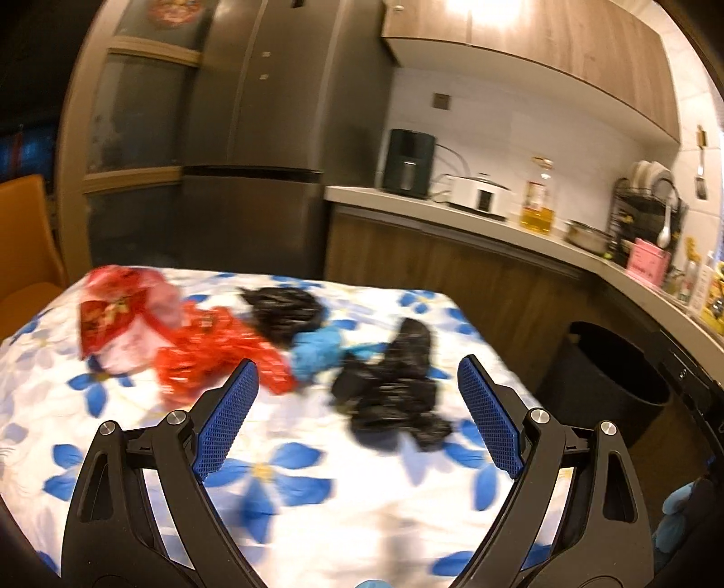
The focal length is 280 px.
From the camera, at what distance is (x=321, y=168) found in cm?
83.5

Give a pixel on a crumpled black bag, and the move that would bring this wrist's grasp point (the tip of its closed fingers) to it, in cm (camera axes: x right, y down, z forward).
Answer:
[393, 398], offset (2.7, 5.1, 7.1)

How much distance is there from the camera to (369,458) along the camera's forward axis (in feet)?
0.622

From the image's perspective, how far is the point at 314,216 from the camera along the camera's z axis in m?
0.885

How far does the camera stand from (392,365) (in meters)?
0.218

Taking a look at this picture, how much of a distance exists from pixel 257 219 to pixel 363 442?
0.866m

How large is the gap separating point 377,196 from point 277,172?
33.9 centimetres

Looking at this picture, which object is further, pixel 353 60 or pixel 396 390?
pixel 353 60

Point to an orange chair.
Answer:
(27,253)

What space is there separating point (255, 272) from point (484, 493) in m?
0.978

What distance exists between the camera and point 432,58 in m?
0.937

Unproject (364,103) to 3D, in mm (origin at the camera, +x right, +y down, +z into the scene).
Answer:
(21, -759, 949)

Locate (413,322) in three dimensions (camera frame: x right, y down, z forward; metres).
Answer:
(0.051, 0.032, 0.255)

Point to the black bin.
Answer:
[606,380]

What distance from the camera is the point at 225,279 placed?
44.6 centimetres

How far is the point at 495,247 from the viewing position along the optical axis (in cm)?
79.2

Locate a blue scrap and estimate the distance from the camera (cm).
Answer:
[316,351], 25.3 cm

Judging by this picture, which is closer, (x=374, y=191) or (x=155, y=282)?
(x=155, y=282)

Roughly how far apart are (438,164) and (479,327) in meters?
0.833

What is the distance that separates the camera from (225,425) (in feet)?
0.251

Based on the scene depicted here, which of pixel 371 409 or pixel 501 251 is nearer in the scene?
pixel 371 409
